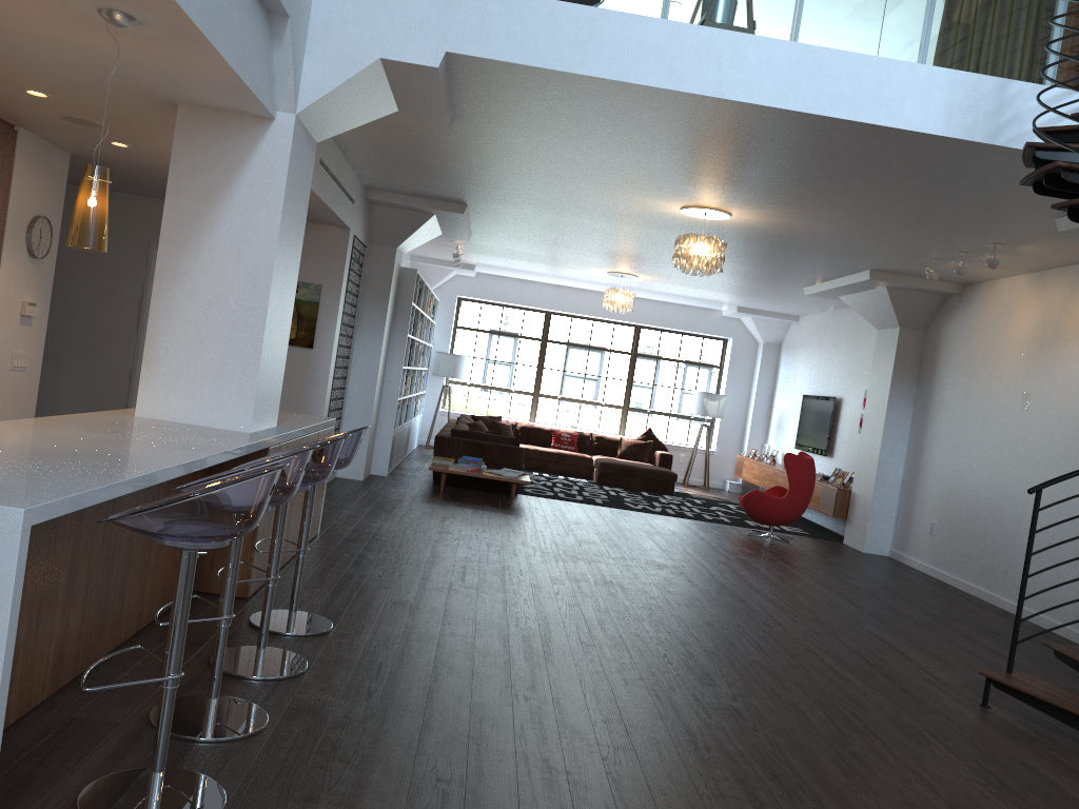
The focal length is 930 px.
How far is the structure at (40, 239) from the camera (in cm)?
658.3
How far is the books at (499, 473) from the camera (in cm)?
1031.5
